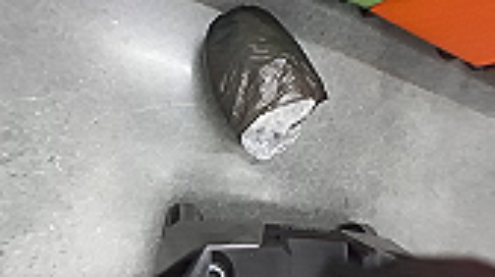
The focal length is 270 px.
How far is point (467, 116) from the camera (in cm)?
123.7
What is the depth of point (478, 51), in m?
1.005
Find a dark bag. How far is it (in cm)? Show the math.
Pixel: (257, 75)
Edge pixels: (219, 101), (304, 53)
Size in pixels = √((304 - 219)² + (101 - 53)²) = 98 px
Real size ≈ 23.6 cm
Depth = focal length · real size / size in pixels = 270 · 23.6 / 98 = 65.0 cm
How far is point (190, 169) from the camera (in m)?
0.753
